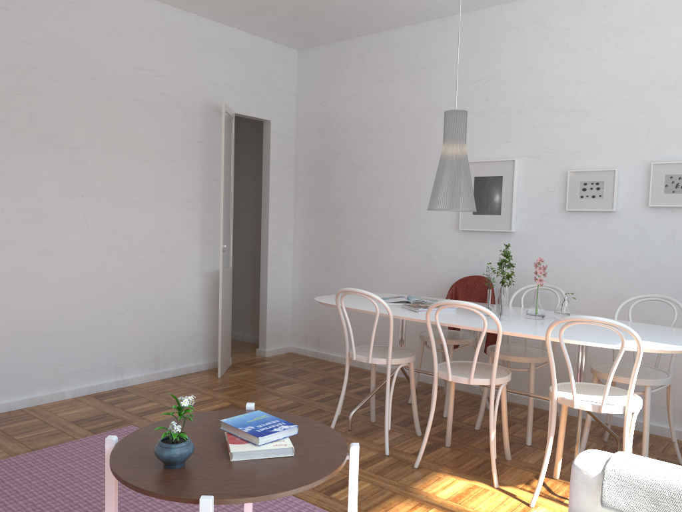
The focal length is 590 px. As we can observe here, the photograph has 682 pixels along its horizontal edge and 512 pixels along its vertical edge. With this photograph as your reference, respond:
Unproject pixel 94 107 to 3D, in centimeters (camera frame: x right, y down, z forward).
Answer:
(-173, -111, 414)

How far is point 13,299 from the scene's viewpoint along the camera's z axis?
12.5 feet

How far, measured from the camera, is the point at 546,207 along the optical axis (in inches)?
164

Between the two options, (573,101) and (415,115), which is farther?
(415,115)

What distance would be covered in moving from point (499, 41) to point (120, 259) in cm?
322

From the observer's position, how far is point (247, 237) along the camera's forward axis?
6189 mm

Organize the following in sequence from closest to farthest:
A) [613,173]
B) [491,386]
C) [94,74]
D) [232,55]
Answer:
1. [491,386]
2. [613,173]
3. [94,74]
4. [232,55]

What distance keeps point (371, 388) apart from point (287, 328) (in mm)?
2155

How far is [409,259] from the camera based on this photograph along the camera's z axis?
16.1 feet

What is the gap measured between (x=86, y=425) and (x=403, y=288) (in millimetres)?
2602

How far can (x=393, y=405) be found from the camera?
165 inches

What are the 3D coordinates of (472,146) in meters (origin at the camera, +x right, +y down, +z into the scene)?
(1.00, -0.91, 4.51)

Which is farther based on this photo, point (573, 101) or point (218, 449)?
point (573, 101)

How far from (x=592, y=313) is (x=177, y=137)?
11.0 feet

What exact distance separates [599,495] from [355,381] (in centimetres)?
318

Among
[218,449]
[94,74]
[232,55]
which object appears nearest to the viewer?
[218,449]

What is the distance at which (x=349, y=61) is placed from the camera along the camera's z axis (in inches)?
206

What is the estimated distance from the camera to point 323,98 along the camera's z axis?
17.9 feet

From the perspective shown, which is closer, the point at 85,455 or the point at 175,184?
the point at 85,455

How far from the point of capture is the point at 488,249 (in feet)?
14.6

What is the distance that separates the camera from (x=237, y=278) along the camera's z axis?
6.32 metres

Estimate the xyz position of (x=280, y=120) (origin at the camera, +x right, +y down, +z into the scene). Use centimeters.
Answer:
(-56, -136, 552)

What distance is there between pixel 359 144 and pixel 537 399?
101 inches
